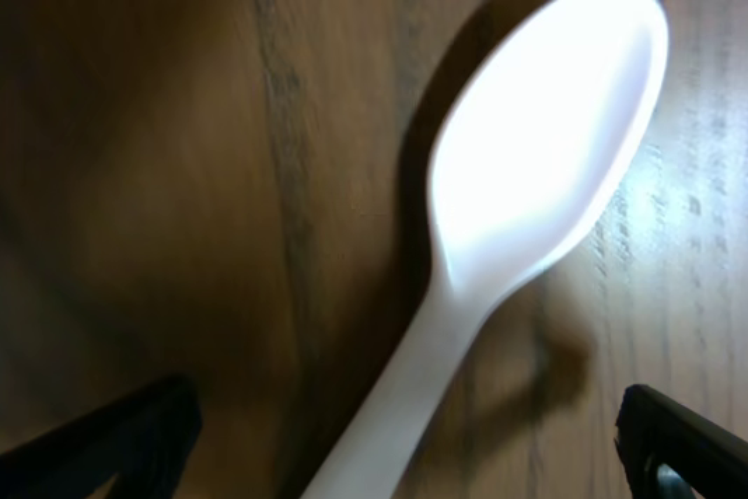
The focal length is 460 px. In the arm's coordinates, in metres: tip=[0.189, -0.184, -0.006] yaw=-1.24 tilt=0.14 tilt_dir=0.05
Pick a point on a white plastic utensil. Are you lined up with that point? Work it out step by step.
White plastic utensil: pixel (546, 119)
Going straight down, the gripper lands at: (403, 397)
Offset right in the image ≈ 0.026 m
Offset up in the image ≈ 0.060 m
Image right, in the arm's axes = (cos(yaw), sin(yaw)) = (cos(-1.24), sin(-1.24)) = (0.325, -0.946)
Image up, in the arm's axes = (-sin(yaw), cos(yaw)) = (0.946, 0.325)
Move = offset right · image right + offset up · image up = 0.026 · (0.325, -0.946) + 0.060 · (0.946, 0.325) = (0.065, -0.005) m
New position = tip + move = (0.189, -0.184) + (0.065, -0.005) = (0.254, -0.189) m
Length of the move = √(0.065² + (-0.005)²) = 0.065 m
Lined up (within 0.02 m)? 0.065 ≥ 0.02, so no
